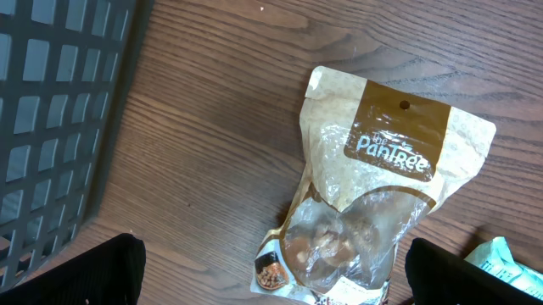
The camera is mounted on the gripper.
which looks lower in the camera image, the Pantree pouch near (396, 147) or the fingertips The fingertips
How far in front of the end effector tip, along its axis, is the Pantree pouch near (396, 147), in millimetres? Approximately 122 millimetres
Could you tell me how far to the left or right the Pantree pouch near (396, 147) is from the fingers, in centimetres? 9.6 centimetres to the right
